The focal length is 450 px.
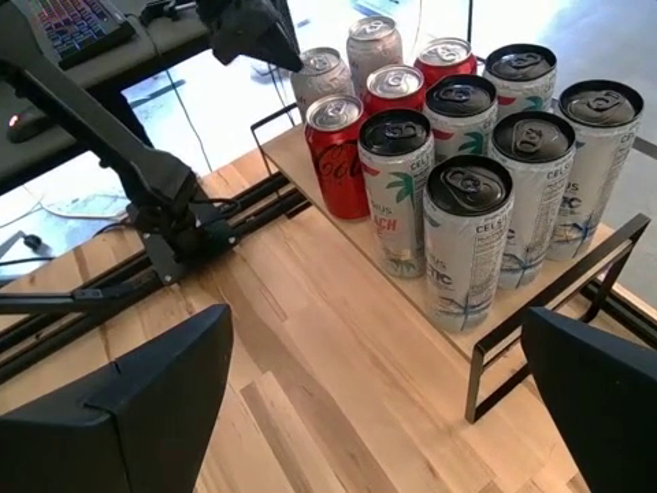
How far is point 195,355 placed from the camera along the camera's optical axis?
0.275ft

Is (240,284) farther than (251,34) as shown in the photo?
Yes

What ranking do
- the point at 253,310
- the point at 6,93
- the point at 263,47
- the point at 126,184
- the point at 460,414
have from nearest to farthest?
the point at 263,47
the point at 460,414
the point at 126,184
the point at 253,310
the point at 6,93

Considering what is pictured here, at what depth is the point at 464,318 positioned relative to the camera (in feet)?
1.175

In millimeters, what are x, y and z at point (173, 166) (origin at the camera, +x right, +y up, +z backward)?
(-204, 106, -592)

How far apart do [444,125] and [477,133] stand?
0.026m

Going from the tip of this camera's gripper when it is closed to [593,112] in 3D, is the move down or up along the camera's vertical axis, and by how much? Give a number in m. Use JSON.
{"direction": "up", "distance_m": 0.112}

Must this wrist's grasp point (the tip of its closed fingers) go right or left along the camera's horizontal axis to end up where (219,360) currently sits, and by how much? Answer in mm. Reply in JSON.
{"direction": "left", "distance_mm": 38}

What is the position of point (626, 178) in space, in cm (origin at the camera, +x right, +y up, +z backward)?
(118.6, 27.0, -170.7)

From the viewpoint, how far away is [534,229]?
32.7 centimetres

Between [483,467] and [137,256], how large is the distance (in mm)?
568

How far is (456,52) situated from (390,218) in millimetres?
196

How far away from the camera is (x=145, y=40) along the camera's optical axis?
905 mm

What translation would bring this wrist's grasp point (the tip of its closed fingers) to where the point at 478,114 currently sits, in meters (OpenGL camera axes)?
(0.097, 0.117, -0.217)

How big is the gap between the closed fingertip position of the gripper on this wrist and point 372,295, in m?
0.493

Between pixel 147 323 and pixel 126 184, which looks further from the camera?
pixel 147 323

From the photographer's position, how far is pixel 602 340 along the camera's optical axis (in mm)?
83

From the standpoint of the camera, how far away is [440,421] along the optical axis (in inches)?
18.91

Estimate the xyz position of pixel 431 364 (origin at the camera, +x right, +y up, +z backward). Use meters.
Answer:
(0.123, -0.140, -0.522)

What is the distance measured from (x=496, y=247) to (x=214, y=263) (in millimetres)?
489

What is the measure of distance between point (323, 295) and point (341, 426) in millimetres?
179

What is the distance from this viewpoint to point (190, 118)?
249.2 centimetres

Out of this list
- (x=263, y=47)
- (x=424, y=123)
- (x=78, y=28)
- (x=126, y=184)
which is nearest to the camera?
(x=424, y=123)

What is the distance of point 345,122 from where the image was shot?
40.1 cm

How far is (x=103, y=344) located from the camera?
63.4 centimetres

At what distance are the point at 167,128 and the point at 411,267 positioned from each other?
7.807 ft

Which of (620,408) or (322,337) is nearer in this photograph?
(620,408)
